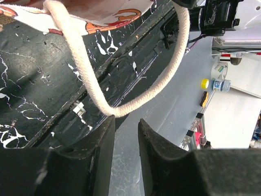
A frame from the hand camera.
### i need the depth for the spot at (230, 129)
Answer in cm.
Depth: 219.6 centimeters.

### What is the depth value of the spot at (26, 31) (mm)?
Estimated at 200 millimeters.

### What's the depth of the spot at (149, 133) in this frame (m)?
The spot at (149, 133) sits about 0.098 meters away.

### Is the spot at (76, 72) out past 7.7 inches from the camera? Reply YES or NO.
YES.

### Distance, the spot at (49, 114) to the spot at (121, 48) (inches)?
Close to 7.3 inches.

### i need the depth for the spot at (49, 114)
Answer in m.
It's 0.246 meters away.

